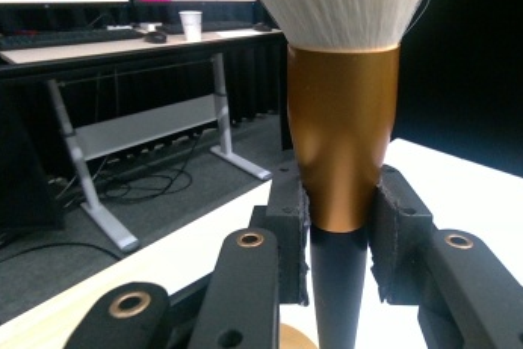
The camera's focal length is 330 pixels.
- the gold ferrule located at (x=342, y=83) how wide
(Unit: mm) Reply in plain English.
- Side to side, the width of the gold ferrule located at (x=342, y=83) is about 25 mm.
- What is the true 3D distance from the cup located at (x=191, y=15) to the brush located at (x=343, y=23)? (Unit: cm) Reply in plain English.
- Going straight from the cup located at (x=191, y=15) to the brush located at (x=343, y=23) covers 123.4 cm.
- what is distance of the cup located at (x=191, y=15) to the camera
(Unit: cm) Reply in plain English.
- In this image, the depth of the cup located at (x=191, y=15) is roughly 112.1 cm.
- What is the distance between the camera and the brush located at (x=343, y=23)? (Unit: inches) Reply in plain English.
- The z-distance from the camera to the brush located at (x=343, y=23) is 2.5 in.
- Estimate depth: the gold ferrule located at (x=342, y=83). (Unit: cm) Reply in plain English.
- The camera is separated from the gold ferrule located at (x=342, y=83) by 7.0 cm.
